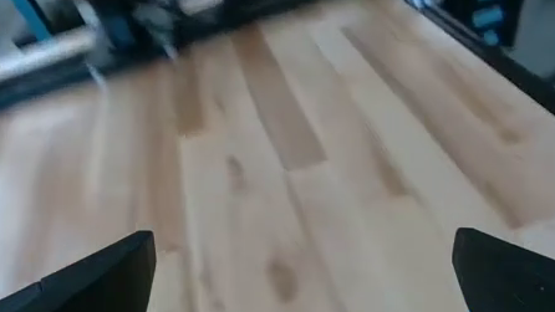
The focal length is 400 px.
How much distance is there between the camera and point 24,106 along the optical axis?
571 mm

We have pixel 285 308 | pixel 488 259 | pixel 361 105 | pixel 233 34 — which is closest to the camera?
pixel 488 259

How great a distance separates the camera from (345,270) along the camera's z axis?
277 millimetres

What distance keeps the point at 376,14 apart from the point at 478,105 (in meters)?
0.22

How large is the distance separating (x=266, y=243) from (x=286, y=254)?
20mm

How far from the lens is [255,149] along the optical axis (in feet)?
1.28

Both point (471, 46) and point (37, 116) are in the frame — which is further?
point (37, 116)

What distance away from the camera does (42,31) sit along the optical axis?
1.52m

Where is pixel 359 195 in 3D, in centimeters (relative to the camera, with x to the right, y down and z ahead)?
(6.5, 3.2, 32.2)

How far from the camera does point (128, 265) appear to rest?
8.8 centimetres

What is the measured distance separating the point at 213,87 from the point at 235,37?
119 mm

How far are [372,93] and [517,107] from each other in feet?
0.42

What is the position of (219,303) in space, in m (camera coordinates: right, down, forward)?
(-0.041, 0.105, 0.278)

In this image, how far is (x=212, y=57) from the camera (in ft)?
1.79

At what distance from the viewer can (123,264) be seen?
86mm

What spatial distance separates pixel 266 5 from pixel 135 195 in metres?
0.35

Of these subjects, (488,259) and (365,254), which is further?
(365,254)

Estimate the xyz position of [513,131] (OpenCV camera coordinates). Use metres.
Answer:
(0.194, -0.020, 0.336)

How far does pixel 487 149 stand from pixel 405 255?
12.1 cm

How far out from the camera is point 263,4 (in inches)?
23.27

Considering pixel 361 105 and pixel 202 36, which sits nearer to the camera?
pixel 361 105

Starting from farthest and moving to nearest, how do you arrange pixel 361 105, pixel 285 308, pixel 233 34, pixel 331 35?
1. pixel 233 34
2. pixel 331 35
3. pixel 361 105
4. pixel 285 308

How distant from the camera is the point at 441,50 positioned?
1.451ft
